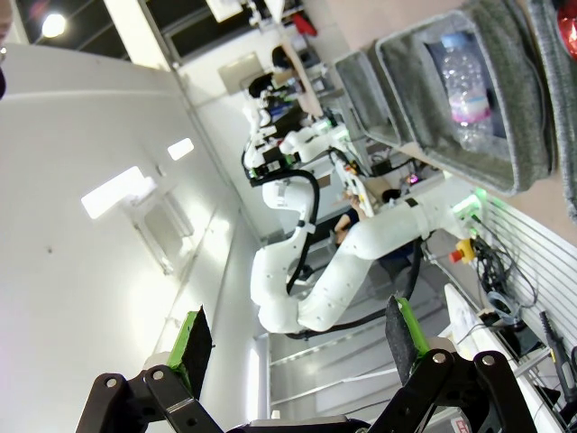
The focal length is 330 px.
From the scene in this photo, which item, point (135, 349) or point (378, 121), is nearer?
point (378, 121)

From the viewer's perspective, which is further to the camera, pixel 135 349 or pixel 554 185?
pixel 135 349

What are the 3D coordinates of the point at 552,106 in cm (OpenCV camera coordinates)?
(29.3, -13.1, 25.8)

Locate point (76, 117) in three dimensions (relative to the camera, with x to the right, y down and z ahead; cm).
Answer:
(-172.6, -90.0, 225.0)

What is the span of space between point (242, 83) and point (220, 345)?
436.6 centimetres

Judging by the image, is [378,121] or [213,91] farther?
[213,91]

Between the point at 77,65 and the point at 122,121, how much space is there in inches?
30.84

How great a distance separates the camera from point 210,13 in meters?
4.847

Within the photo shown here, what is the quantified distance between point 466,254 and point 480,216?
19.2 centimetres

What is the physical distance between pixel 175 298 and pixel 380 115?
2342 mm

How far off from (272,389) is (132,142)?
298.8 centimetres

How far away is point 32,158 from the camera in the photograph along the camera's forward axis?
1.643m

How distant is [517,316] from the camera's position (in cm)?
77.8

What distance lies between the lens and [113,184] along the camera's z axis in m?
2.453

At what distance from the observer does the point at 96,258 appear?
195.8 cm

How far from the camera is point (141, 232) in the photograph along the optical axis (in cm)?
255.3

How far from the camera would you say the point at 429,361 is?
9.7cm

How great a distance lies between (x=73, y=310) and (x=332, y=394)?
2493 mm

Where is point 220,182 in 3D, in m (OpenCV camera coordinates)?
(-1.068, -0.728, 5.390)

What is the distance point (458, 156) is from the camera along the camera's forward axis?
476mm

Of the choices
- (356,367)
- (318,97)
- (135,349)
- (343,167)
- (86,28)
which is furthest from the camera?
(86,28)

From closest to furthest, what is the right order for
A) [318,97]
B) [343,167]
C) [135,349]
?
[135,349]
[318,97]
[343,167]

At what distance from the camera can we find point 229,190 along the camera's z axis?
18.550 feet
